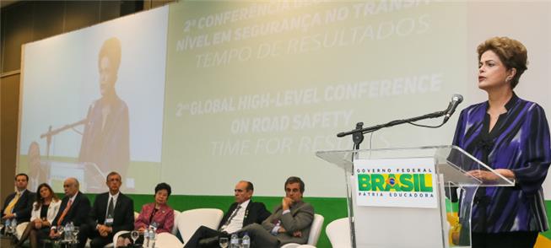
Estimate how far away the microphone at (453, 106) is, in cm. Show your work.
Opposite edges: (461, 94), (442, 122)
Physical span across the view: about 14.1 cm
Span in pixels = sqrt((461 - 442)^2 + (122 - 94)^2) = 34 px
Focal length: about 630 px
Depth = focal length * physical span / span in pixels = 630 * 14.1 / 34 = 261.3 cm
